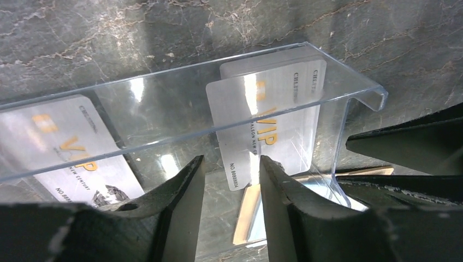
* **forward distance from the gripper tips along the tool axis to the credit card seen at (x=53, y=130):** 0.2 in
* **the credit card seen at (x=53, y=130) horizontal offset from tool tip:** left 4.0 in
